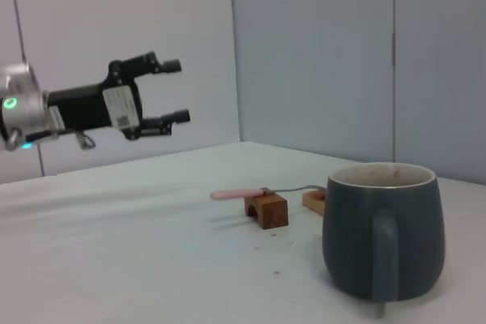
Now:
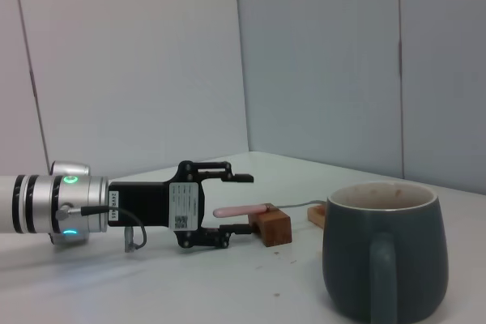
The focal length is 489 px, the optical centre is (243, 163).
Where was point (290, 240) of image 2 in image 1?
[286, 223]
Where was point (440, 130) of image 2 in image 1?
[431, 119]
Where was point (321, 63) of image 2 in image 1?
[314, 53]
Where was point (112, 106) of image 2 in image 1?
hidden
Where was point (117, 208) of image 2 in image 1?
moved
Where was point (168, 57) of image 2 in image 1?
[160, 45]
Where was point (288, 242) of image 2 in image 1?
[285, 225]
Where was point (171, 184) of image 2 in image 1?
moved
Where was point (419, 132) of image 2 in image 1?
[410, 121]
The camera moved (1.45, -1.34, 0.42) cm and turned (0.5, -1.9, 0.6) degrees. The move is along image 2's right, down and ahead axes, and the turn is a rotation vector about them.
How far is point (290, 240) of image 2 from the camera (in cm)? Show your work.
Match in image 1: (286, 223)
Lens distortion: small
Without the rotation = (286, 223) rotated by (-0.5, 1.9, -0.6) degrees = (303, 227)
Shift in x = 303 - 290 = 13 px
Pixels from centre = 303 - 243 = 60 px
Depth = (focal length × move right - pixels from centre × move ahead) / shift = (489 × 1.45 - 60 × 0.42) / 13 = (709.05 - 25.2) / 13 = 683.85 / 13 = 52.6 cm
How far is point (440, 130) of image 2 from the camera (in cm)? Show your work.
Match in image 1: (431, 119)
Lens distortion: small
Without the rotation = (431, 119) rotated by (-0.5, 1.9, -0.6) degrees = (449, 121)
Shift in x = 449 - 440 = 9 px, too small to triangulate
Depth ≈ 67.3 cm
